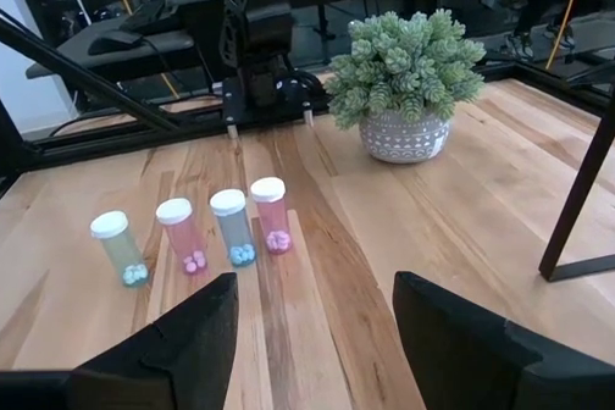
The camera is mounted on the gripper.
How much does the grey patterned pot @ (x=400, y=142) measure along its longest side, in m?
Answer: 0.085 m
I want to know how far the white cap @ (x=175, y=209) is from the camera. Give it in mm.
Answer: 303 mm
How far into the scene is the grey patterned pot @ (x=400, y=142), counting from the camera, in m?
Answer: 0.393 m
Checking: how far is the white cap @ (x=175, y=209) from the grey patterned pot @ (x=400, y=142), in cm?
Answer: 22.9 cm
